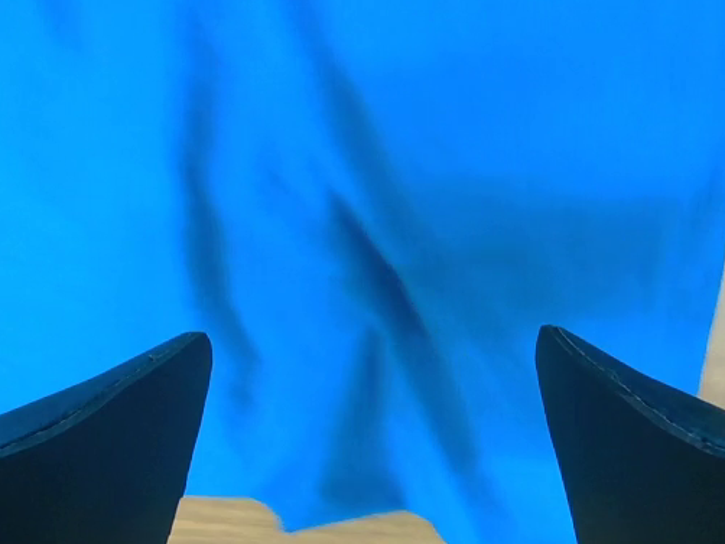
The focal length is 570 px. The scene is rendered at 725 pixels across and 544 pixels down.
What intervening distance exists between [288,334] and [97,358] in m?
0.092

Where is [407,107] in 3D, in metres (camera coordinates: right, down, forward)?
(0.014, -0.052, 0.178)

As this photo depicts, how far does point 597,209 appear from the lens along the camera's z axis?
17.2 centimetres

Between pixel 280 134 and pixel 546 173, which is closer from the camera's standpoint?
pixel 546 173

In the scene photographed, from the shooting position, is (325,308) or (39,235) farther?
(39,235)

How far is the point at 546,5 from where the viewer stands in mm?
157

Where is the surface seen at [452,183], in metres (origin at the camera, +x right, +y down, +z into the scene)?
(0.029, -0.028, 0.182)

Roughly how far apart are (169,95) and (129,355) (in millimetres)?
111

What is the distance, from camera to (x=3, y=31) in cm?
20.7

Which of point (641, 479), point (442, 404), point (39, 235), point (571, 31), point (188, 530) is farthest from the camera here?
point (188, 530)

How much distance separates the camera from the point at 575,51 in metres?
0.159

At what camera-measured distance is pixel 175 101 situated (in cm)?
19.9

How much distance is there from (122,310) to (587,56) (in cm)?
19.6

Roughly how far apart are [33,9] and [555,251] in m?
0.196

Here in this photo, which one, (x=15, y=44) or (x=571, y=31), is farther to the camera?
(x=15, y=44)

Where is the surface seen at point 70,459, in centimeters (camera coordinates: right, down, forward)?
(-4.4, 2.8, 8.7)

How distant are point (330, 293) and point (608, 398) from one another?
0.407ft

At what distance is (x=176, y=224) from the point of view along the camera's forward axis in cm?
21.6

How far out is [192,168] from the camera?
0.206 m

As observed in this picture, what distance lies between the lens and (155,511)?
4.60 inches

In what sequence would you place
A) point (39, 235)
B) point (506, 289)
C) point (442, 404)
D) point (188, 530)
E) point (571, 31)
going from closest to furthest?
point (571, 31), point (506, 289), point (442, 404), point (39, 235), point (188, 530)

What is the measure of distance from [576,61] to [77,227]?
0.192 metres

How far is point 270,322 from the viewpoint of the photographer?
8.65 inches
